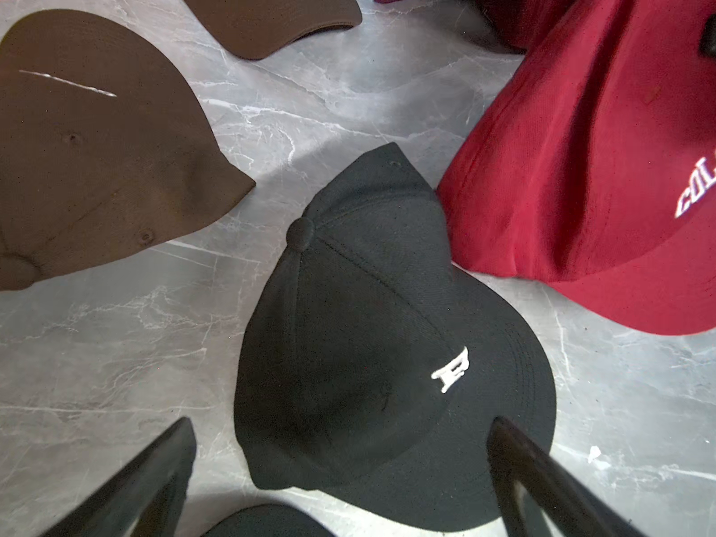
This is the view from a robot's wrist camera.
**To look directly at the red COLORADO cap @ <588, 202>, should a person sharing the camera's viewpoint turn left or right?**
right

**If this photo were mirrored top-to-bottom, would the black cap @ <388, 355> appear on the right or left of the red COLORADO cap @ <588, 202>?**
left

